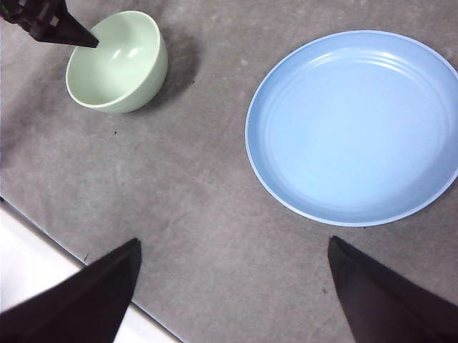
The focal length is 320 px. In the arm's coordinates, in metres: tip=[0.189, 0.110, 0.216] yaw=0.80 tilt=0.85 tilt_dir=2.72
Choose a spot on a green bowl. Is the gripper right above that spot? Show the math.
Green bowl: pixel (113, 78)
Where the gripper would land: (311, 285)
Error right in the image ≈ -0.233 m
Error up in the image ≈ 0.260 m
Image right, in the arm's axes = (cos(yaw), sin(yaw)) = (cos(0.80), sin(0.80)) = (0.697, 0.717)
Image up, in the arm's axes = (-sin(yaw), cos(yaw)) = (-0.717, 0.697)
Move = error right * image right + error up * image up = -0.233 * (0.697, 0.717) + 0.260 * (-0.717, 0.697) = (-0.349, 0.014) m
New position = tip + move = (0.189, 0.110) + (-0.349, 0.014) = (-0.160, 0.124) m
Distance to move = sqrt((-0.349)^2 + 0.014^2) = 0.349 m
Lined up (within 0.02 m)? 0.349 >= 0.02, so no
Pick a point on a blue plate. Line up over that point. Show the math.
Blue plate: pixel (352, 128)
Where the gripper would land: (311, 285)
Error right in the image ≈ 0.053 m
Error up in the image ≈ 0.148 m
Image right, in the arm's axes = (cos(yaw), sin(yaw)) = (cos(0.80), sin(0.80)) = (0.697, 0.717)
Image up, in the arm's axes = (-sin(yaw), cos(yaw)) = (-0.717, 0.697)
Move = error right * image right + error up * image up = 0.053 * (0.697, 0.717) + 0.148 * (-0.717, 0.697) = (-0.069, 0.141) m
New position = tip + move = (0.189, 0.110) + (-0.069, 0.141) = (0.120, 0.251) m
Distance to move = sqrt((-0.069)^2 + 0.141^2) = 0.157 m
Lined up before moving (within 0.02 m)? 0.157 >= 0.02, so no
